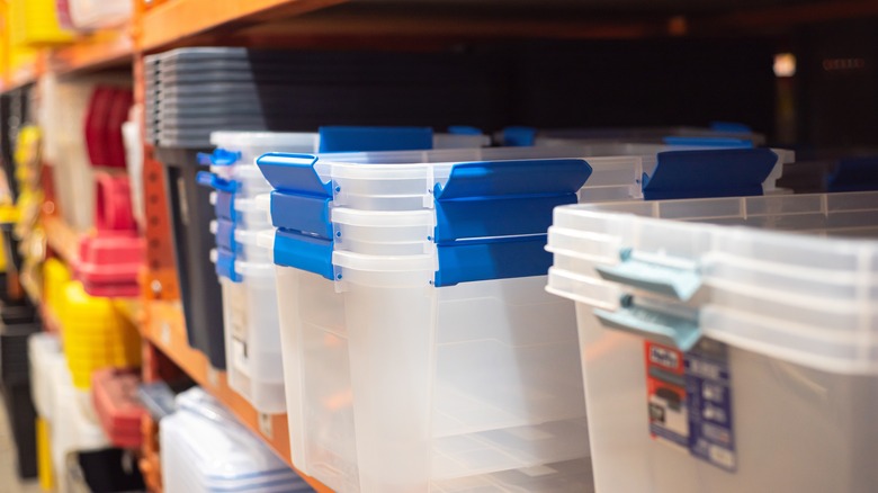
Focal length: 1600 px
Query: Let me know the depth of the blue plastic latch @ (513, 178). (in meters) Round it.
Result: Approximately 1.66 meters
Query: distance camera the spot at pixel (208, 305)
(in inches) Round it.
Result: Approximately 91 inches
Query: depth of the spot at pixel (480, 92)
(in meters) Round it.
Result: Approximately 2.47 meters
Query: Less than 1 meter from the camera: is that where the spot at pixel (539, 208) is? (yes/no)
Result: No
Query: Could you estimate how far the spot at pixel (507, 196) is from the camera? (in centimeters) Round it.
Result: Approximately 167 centimeters
